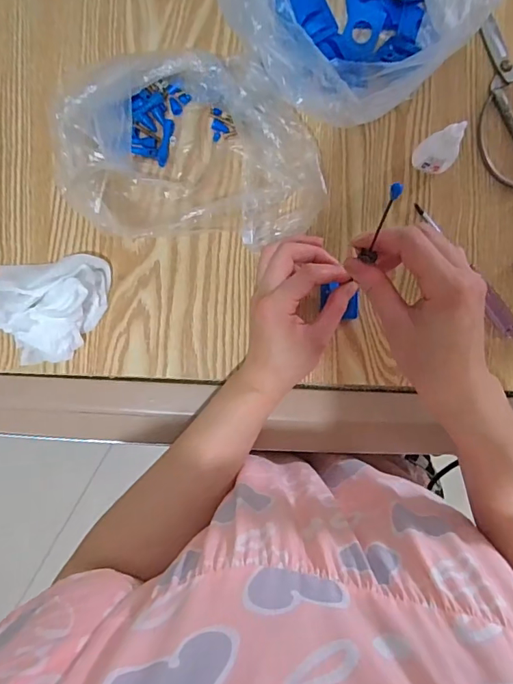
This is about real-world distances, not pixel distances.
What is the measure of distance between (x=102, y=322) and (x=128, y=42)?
26.0 cm

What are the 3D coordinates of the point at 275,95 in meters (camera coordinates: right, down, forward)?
(0.018, -0.216, 0.420)

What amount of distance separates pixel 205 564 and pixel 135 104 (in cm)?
38.7

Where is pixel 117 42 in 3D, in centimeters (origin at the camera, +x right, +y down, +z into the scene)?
(-12.6, -27.5, 45.0)

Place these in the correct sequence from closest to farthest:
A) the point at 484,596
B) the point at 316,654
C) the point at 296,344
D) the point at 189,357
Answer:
the point at 316,654
the point at 484,596
the point at 296,344
the point at 189,357

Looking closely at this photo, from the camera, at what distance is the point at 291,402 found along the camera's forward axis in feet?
1.478

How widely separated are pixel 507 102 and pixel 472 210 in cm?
10.3

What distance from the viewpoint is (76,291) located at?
401 millimetres

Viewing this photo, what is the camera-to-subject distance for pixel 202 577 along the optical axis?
275mm

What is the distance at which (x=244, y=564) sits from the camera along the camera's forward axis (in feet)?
0.924

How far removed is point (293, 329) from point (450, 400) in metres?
0.127

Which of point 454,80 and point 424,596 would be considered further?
point 454,80

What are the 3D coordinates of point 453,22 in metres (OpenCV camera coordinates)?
(0.157, -0.253, 0.373)

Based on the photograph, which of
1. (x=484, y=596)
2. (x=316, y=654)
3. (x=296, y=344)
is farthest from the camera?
(x=296, y=344)

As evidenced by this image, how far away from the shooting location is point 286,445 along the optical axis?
45.2cm

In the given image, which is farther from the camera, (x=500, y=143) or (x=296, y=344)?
(x=500, y=143)

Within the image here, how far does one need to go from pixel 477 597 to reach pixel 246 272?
306 millimetres

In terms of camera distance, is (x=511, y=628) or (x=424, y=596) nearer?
(x=511, y=628)

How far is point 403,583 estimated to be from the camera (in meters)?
0.276

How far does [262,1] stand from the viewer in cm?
37.9

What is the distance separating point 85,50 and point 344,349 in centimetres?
36.2

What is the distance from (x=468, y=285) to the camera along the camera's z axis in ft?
0.896

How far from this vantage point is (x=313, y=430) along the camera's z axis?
453 millimetres
